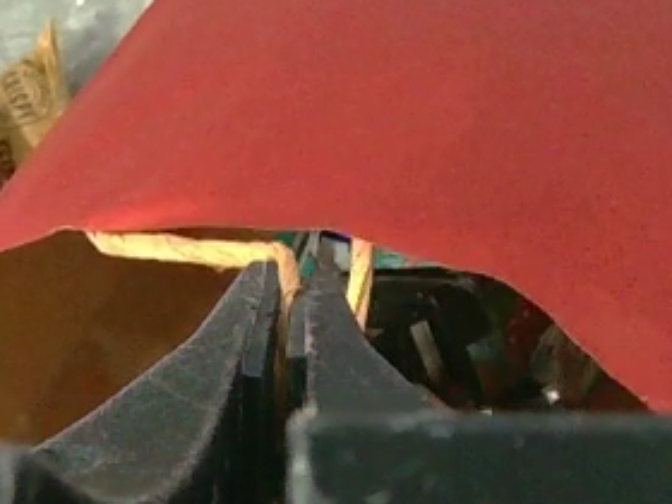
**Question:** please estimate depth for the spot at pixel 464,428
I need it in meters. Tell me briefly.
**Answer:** 0.040 m from the camera.

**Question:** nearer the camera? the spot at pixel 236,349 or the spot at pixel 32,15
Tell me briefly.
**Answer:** That's the spot at pixel 236,349.

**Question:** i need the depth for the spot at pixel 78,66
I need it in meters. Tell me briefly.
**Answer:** 0.575 m from the camera.

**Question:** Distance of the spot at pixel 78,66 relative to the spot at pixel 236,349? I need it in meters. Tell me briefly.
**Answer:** Approximately 0.504 m.

